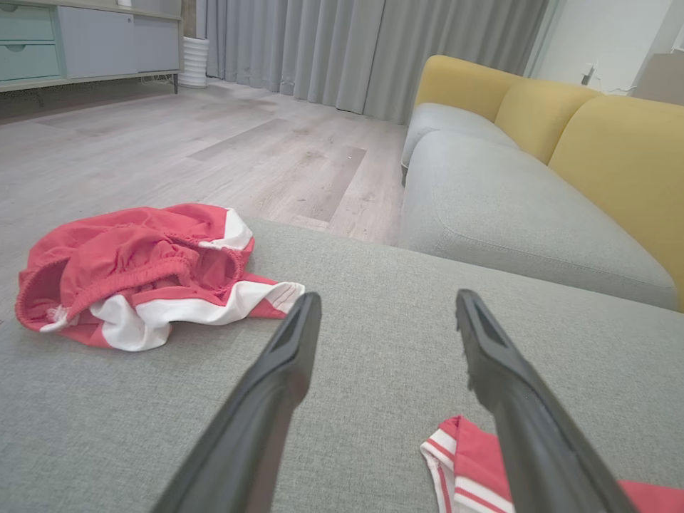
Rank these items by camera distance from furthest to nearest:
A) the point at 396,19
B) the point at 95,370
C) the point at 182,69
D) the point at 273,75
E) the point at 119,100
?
the point at 273,75, the point at 396,19, the point at 182,69, the point at 119,100, the point at 95,370

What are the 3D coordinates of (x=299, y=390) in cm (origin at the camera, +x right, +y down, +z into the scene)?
(-1.0, 3.1, 8.2)

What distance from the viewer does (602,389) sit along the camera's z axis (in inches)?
10.78

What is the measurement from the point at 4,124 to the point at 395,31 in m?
3.009

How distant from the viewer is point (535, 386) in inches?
2.61

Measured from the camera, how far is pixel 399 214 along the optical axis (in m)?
1.556

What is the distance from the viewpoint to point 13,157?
4.534 feet

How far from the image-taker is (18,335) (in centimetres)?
27.8

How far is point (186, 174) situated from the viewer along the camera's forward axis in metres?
1.510

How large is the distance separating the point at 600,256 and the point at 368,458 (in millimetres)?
673

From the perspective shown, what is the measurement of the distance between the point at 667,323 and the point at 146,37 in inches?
115.15

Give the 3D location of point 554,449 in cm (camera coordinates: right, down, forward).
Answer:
(3.7, 3.4, 5.5)

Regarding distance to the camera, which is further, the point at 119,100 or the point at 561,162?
the point at 119,100

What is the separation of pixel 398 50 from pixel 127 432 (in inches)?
151.33

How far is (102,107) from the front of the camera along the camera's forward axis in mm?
2114

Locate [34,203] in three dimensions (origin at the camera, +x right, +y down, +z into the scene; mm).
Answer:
(-928, -160, 1139)

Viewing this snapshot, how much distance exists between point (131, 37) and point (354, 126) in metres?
1.603

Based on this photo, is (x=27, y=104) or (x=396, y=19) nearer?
(x=27, y=104)

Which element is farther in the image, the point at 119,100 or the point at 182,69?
the point at 182,69

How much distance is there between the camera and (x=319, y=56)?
3.508 meters

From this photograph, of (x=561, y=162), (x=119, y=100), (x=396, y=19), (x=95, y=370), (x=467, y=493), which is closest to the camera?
(x=467, y=493)

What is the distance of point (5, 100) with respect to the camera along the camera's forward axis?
1.952 metres

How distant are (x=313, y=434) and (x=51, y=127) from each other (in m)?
2.101
